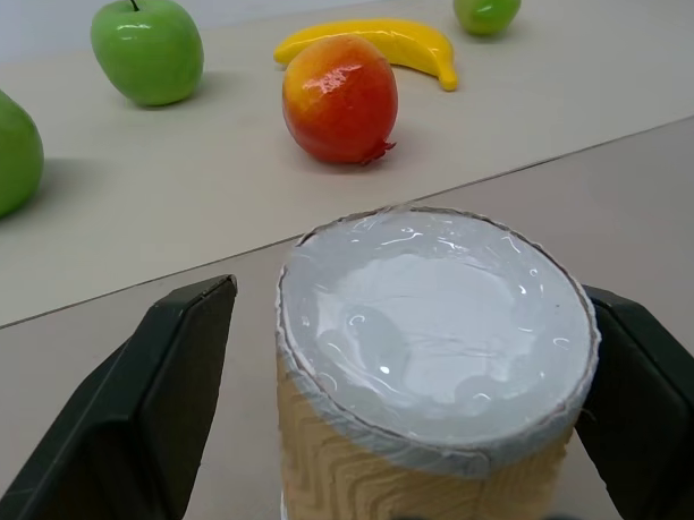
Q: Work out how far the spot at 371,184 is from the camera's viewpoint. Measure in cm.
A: The camera is 26.0 centimetres from the spot at 371,184.
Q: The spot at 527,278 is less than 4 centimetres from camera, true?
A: No.
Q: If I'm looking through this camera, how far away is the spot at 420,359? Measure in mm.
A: 68 millimetres, roughly.
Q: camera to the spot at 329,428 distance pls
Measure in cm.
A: About 6.3 centimetres.
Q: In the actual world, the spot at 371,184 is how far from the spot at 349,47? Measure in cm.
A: Straight line: 7.5 centimetres.
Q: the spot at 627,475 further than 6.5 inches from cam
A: No.
